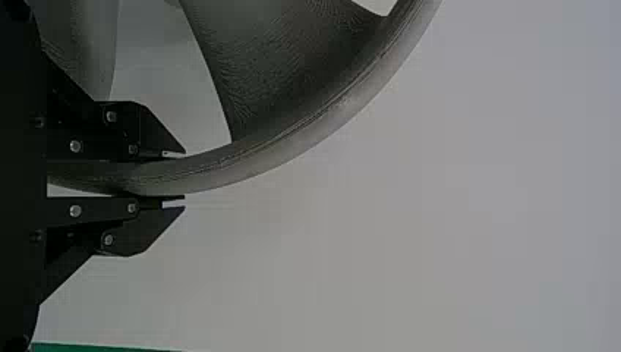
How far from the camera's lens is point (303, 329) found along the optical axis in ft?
0.840

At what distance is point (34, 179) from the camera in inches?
2.98

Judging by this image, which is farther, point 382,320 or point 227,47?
point 382,320

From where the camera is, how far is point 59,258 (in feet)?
0.320

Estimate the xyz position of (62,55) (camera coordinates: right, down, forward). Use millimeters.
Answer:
(-115, -57, 144)

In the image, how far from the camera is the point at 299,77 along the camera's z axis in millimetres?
133

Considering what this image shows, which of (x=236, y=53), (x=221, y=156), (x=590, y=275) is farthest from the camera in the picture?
(x=590, y=275)

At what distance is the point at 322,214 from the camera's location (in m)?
0.254

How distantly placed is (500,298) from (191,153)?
0.895 ft

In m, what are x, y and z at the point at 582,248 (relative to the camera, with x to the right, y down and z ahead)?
(0.209, 0.054, 0.242)

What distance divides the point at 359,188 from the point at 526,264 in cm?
14.3

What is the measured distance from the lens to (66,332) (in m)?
0.268

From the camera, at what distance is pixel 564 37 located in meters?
0.240

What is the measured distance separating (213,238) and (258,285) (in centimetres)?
5.3

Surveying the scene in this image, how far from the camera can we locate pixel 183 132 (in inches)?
10.19

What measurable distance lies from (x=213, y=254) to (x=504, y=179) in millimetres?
240

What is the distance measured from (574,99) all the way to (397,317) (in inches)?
8.60

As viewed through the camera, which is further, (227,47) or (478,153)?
(478,153)

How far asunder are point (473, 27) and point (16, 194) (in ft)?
0.939

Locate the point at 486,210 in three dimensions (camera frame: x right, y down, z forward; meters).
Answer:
(0.137, 0.025, 0.246)

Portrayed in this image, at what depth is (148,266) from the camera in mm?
263

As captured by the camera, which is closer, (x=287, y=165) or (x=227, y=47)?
(x=227, y=47)

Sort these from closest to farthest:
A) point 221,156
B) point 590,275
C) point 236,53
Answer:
point 221,156, point 236,53, point 590,275
